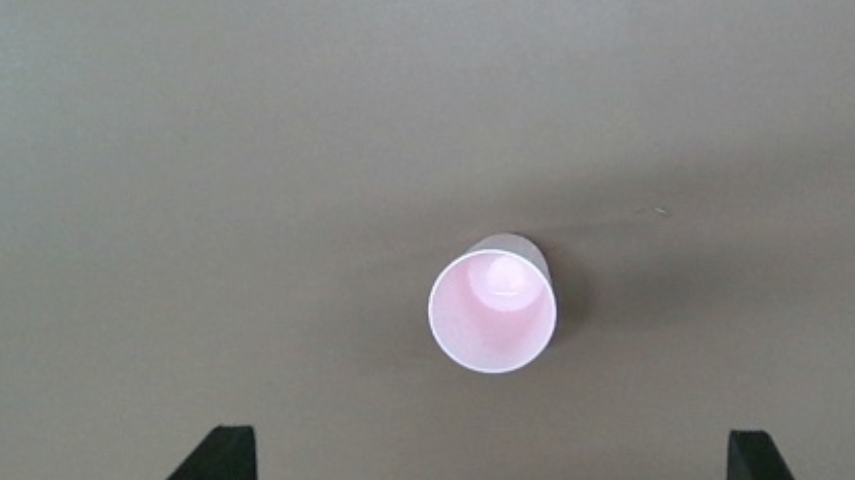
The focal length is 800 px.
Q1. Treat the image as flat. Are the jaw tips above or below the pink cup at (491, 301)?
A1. below

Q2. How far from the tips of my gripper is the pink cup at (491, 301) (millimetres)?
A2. 391 mm

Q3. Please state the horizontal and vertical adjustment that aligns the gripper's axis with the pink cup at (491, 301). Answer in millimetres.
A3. left: 28 mm and down: 78 mm

